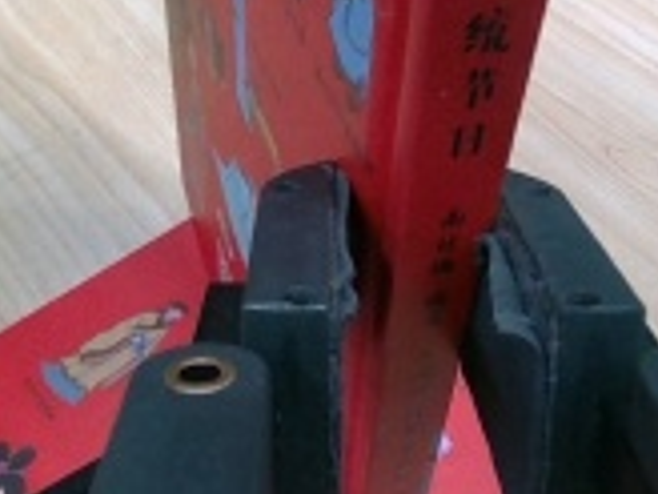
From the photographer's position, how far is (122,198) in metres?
0.33

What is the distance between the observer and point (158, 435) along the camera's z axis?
63mm

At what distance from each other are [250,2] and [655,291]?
207mm

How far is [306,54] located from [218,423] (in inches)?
2.03

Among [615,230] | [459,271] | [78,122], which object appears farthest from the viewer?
[78,122]

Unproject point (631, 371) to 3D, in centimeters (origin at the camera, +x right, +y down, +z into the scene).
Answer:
(2.6, 1.1, 7.6)

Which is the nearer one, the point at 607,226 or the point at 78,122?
the point at 607,226

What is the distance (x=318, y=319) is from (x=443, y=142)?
0.065 feet

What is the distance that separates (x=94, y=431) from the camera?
236mm

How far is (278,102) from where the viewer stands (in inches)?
5.27

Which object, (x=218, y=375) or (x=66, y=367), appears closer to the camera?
(x=218, y=375)

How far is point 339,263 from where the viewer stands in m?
0.08

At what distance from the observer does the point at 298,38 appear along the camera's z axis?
106 mm

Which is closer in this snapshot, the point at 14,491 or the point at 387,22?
the point at 387,22

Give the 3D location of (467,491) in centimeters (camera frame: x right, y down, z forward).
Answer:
(3.4, 6.0, 21.9)

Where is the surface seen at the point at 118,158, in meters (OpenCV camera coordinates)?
(-0.083, -0.035, 0.341)

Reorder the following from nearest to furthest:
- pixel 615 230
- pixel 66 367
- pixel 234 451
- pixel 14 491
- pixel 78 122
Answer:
pixel 234 451 < pixel 14 491 < pixel 66 367 < pixel 615 230 < pixel 78 122

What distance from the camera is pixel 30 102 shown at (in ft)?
1.19

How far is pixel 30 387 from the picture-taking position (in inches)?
9.65

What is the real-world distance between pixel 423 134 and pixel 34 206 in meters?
0.27

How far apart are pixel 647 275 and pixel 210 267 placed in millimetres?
152

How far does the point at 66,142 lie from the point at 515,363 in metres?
0.30

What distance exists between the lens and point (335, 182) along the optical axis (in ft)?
0.31
